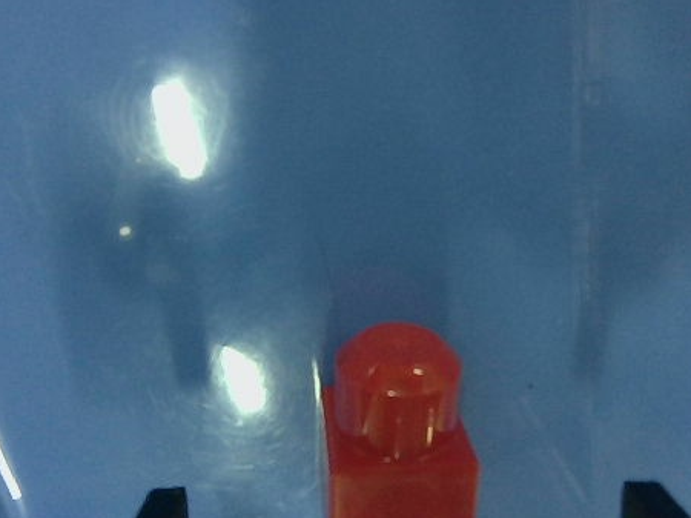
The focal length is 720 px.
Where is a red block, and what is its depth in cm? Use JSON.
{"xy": [404, 466], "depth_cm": 14.8}
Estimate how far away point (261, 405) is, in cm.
18.0
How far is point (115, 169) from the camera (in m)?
0.148
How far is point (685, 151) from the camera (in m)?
0.161
